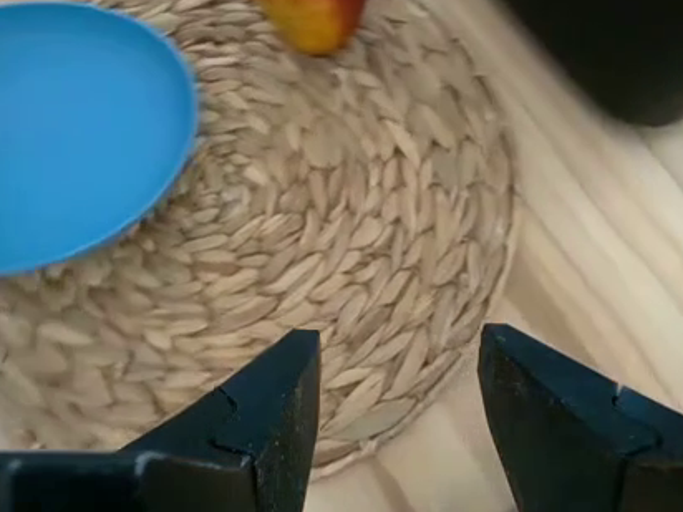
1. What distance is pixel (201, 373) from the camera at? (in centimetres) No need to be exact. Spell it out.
thirty-two centimetres
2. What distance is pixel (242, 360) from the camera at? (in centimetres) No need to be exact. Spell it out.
thirty-two centimetres
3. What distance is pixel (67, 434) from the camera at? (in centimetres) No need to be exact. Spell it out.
thirty-one centimetres
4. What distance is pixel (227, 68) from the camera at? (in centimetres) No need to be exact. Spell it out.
thirty-seven centimetres
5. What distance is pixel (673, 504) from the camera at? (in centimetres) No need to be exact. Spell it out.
five centimetres
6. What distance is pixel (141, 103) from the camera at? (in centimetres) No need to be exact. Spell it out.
thirty-six centimetres
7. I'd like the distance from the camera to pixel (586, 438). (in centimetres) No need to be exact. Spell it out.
six centimetres
